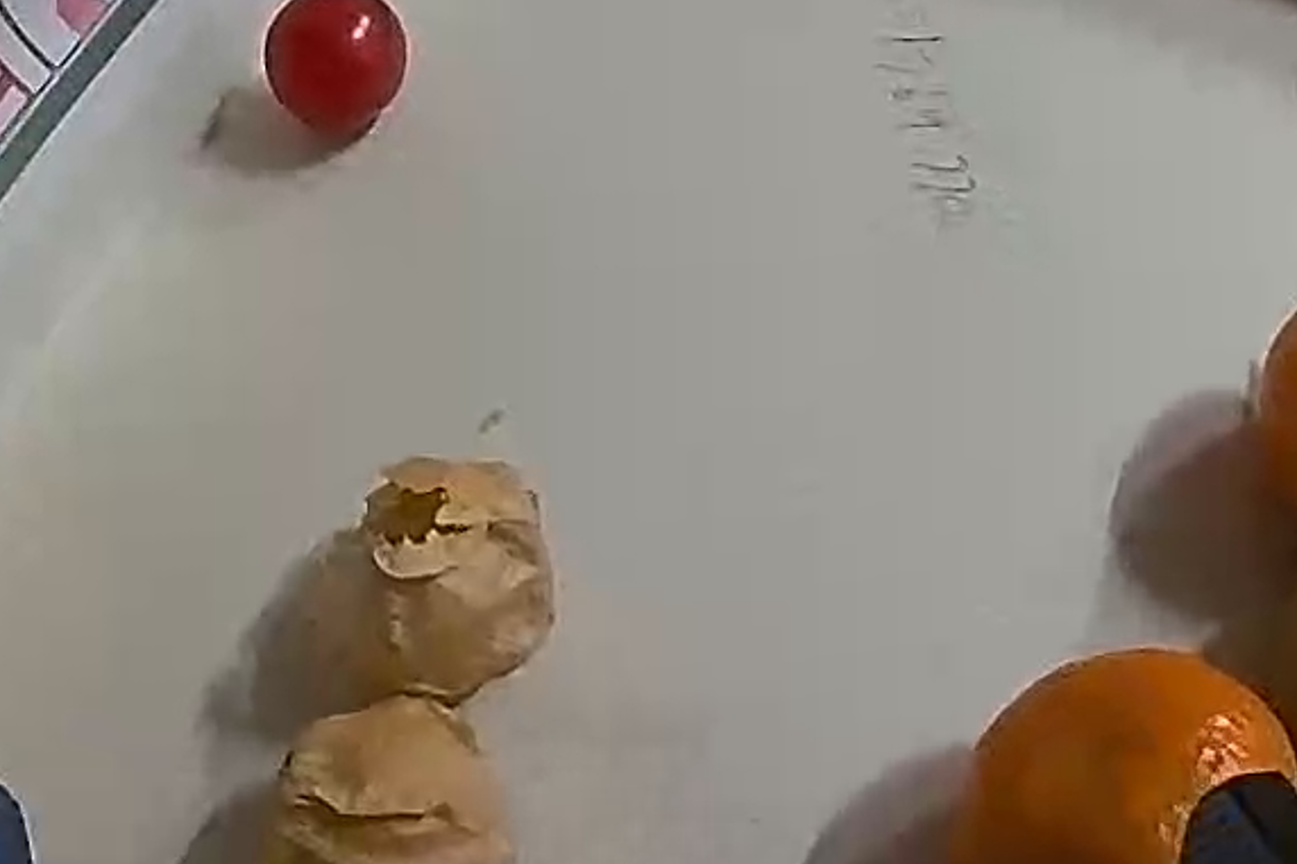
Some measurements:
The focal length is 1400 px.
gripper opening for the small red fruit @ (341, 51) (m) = 0.02
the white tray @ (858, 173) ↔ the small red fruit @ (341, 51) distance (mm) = 83
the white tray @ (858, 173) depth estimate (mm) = 210
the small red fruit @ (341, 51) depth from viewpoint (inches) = 8
